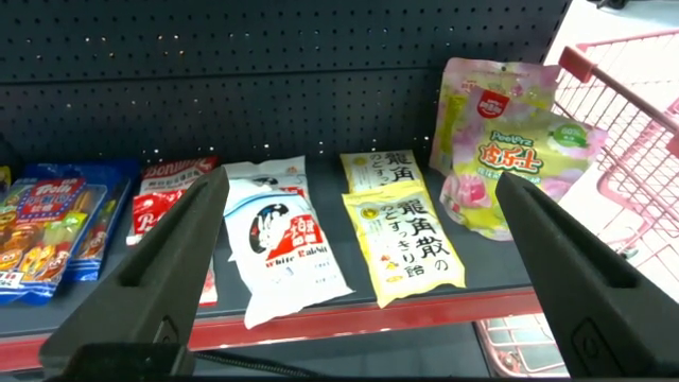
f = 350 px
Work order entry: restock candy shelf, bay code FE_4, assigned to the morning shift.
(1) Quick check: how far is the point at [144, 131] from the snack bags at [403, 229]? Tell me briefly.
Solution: Around 37.8 cm.
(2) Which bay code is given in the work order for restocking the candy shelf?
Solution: FE_4
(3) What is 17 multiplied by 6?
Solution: 102
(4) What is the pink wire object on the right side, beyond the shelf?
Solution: a shopping cart
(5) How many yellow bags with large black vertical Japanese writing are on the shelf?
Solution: two
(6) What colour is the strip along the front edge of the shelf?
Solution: red
